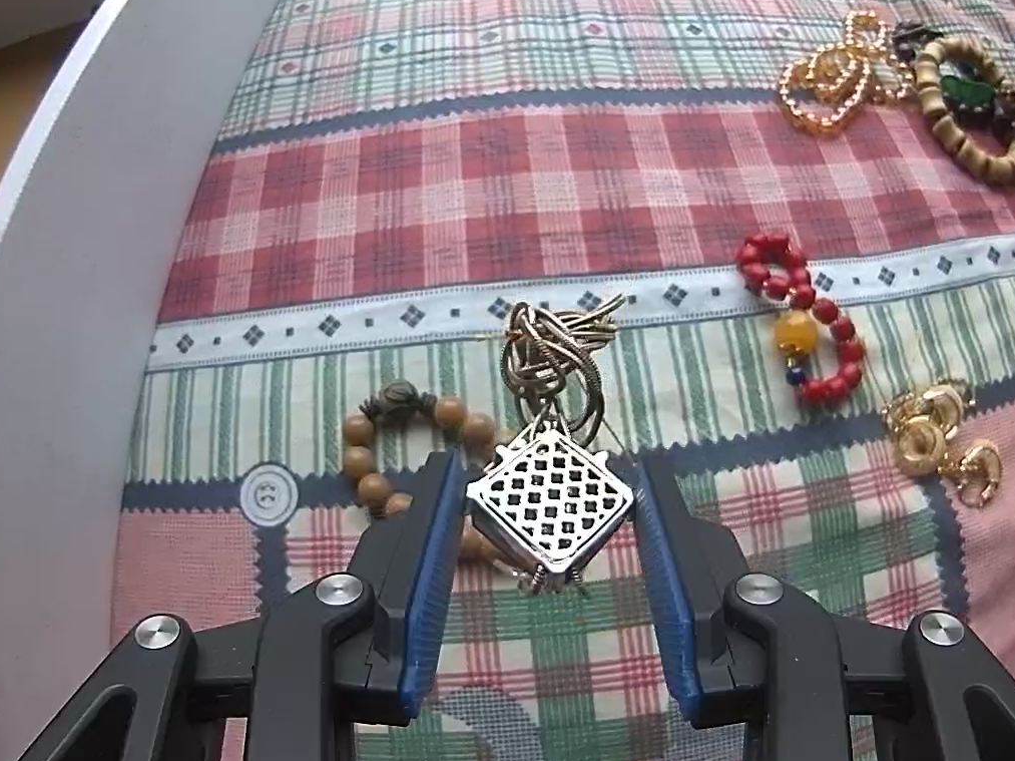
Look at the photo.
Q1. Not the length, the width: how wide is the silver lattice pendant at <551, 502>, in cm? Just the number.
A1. 2.6

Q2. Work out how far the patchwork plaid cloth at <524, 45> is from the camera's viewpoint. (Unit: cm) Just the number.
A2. 28.5

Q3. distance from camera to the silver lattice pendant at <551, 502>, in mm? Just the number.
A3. 112

